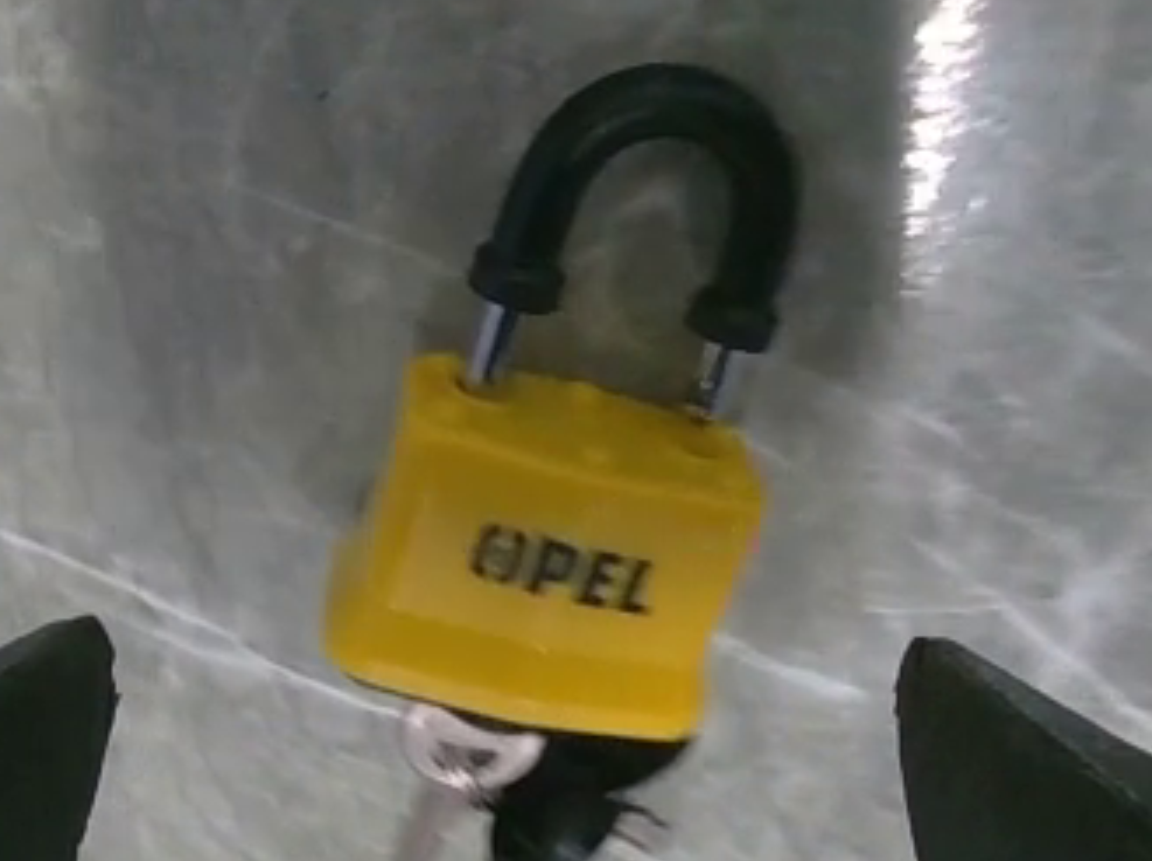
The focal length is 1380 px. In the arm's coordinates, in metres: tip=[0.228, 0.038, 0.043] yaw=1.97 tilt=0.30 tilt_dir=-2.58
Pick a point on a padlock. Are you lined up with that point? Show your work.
Padlock: at (544, 558)
Spot straight below the gripper: (514, 602)
Error right in the picture ≈ 0.004 m
Error up in the picture ≈ 0.006 m
Picture right, in the arm's axes = (cos(yaw), sin(yaw)) = (cos(1.97), sin(1.97)) = (-0.389, 0.921)
Picture up, in the arm's axes = (-sin(yaw), cos(yaw)) = (-0.921, -0.389)
Move = error right × picture right + error up × picture up = 0.004 × (-0.389, 0.921) + 0.006 × (-0.921, -0.389) = (-0.007, 0.001) m
New position = tip + move = (0.228, 0.038) + (-0.007, 0.001) = (0.221, 0.039) m
Distance to move = √((-0.007)² + 0.001²) = 0.007 m
Lined up (within 0.02 m)? 0.007 < 0.02, so yes
